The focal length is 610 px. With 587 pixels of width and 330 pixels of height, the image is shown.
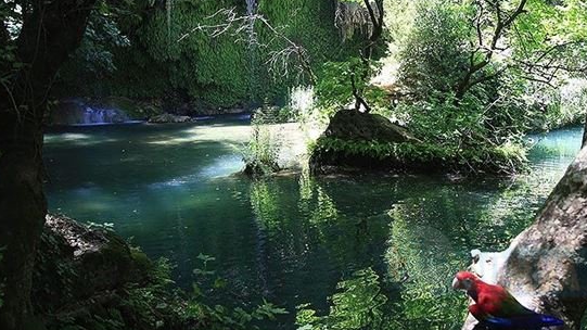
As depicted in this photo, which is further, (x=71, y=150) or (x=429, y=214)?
(x=71, y=150)

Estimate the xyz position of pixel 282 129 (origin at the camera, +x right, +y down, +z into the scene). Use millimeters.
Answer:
(-293, -1025, 17682)

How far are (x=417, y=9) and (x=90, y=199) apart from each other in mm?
9344

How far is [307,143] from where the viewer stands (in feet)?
42.0

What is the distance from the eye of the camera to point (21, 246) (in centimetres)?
284

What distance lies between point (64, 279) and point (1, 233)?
1.63 metres

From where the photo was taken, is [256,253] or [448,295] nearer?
[448,295]

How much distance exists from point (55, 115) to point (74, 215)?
12.1 meters

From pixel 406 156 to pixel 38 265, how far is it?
339 inches

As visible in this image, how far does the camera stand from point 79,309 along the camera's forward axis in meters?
4.43

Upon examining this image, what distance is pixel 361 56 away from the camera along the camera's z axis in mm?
12793

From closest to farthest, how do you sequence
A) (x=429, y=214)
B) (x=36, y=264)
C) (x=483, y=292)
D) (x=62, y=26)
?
(x=483, y=292), (x=62, y=26), (x=36, y=264), (x=429, y=214)

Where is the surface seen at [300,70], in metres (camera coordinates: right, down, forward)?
(0.17, -2.24, 14.34)

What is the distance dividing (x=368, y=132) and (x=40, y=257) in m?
8.78

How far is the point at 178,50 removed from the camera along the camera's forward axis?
22.8 meters

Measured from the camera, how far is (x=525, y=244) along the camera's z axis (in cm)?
188

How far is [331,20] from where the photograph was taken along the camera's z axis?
25.4m

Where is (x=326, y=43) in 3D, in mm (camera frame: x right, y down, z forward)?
(1381, -5074, 25325)

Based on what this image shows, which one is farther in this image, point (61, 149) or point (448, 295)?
point (61, 149)

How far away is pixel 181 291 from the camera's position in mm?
4813

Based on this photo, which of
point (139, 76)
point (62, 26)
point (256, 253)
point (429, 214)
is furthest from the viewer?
point (139, 76)

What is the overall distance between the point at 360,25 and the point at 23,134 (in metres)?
20.9

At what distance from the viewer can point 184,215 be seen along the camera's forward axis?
363 inches
